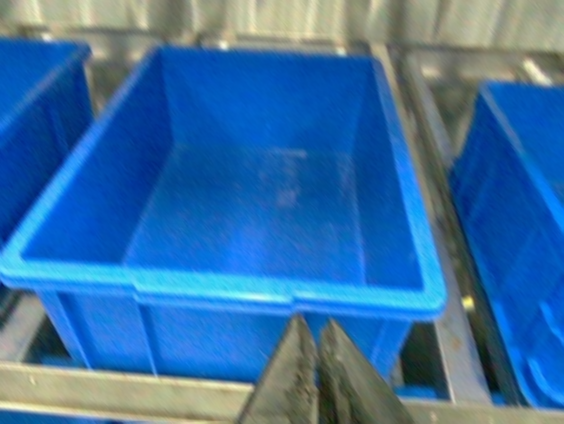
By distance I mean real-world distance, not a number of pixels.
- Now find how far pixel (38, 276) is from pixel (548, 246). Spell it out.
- Forty-four centimetres.
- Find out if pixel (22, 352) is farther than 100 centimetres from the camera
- No.
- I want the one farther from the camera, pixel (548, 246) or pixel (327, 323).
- Pixel (548, 246).
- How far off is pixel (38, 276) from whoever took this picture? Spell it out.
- Thirty-five centimetres.
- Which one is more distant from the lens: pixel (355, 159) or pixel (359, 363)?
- Pixel (355, 159).
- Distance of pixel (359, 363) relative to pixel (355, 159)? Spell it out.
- Seventy centimetres.
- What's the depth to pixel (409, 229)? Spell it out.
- Forty-three centimetres.
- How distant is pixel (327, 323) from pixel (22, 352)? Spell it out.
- Forty-five centimetres.
